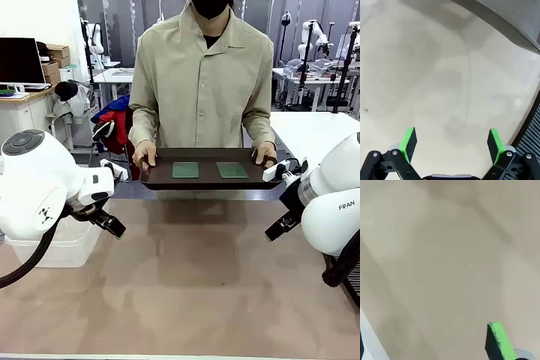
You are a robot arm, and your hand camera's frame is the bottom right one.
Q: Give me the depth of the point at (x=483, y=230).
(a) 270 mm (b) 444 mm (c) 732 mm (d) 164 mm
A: a
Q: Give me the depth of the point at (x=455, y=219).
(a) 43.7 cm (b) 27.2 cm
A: b
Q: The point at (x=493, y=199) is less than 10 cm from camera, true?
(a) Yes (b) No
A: b
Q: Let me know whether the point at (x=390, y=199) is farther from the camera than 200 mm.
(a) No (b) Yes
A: b
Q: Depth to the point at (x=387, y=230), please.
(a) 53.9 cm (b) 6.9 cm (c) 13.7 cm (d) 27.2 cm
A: d
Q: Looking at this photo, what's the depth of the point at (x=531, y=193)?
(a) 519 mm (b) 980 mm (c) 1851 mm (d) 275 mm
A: d
